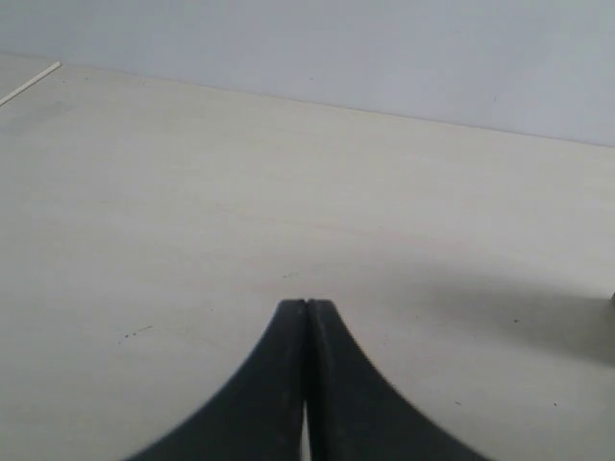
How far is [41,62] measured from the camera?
665 mm

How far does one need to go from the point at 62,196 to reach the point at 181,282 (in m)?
0.158

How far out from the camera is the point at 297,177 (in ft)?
1.627

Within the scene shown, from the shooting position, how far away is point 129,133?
0.533 meters

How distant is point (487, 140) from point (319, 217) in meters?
0.293

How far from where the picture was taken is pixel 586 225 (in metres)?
0.476

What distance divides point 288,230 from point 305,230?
1.5cm

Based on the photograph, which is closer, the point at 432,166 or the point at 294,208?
the point at 294,208

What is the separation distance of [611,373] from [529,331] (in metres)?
0.056

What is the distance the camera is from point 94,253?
1.234ft

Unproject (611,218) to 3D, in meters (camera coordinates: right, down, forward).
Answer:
(0.314, 0.010, 0.490)

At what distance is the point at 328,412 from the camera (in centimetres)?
7.0

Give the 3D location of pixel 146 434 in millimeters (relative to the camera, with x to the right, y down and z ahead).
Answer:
(-88, 125, 265)

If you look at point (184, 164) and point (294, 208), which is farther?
point (184, 164)

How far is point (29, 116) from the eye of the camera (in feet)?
1.774

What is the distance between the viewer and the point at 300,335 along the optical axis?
9.6 centimetres

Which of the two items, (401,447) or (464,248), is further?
(464,248)

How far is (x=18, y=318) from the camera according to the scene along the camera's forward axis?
31.9 cm

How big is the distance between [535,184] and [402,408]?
1.715ft

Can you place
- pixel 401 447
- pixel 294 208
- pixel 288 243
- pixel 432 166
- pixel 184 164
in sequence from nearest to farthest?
pixel 401 447
pixel 288 243
pixel 294 208
pixel 184 164
pixel 432 166

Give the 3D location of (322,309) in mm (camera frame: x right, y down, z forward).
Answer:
(4, 23, 110)

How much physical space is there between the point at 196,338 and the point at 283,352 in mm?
249

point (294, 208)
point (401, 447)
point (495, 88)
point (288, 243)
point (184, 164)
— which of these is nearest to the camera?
point (401, 447)
